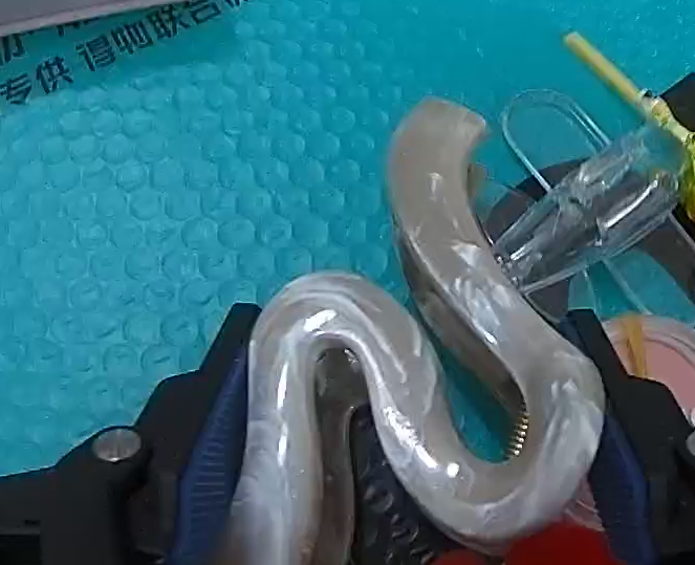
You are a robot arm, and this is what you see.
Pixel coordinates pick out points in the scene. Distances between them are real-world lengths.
- the point at (492,356) → the point at (266,425) length: 38mm
- the point at (427,225) camera range: 115mm
- the point at (69,56) vs the point at (266,425) depth delta: 59mm
- extra depth of the point at (566,22) over the point at (412,146): 59mm
- measured depth of the point at (492,356): 103mm
- distance from camera to the point at (24,374): 132mm
- straight-line distance the point at (69,56) to the point at (412,146): 104mm
